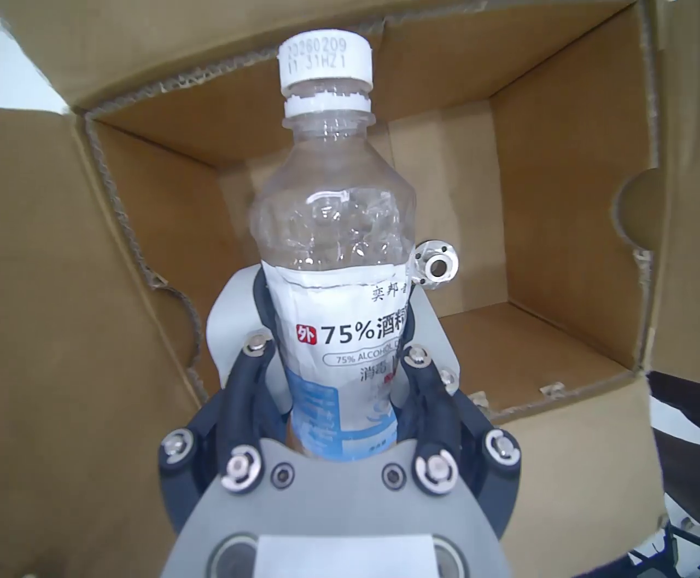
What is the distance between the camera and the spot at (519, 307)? Somewhere near 29.2 cm.
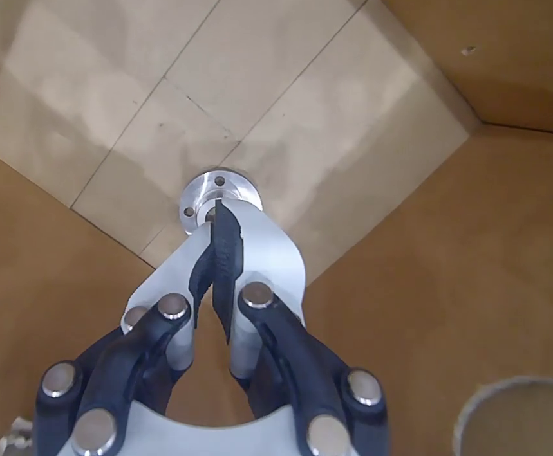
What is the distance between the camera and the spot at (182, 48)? Somewhere near 16.9 cm.
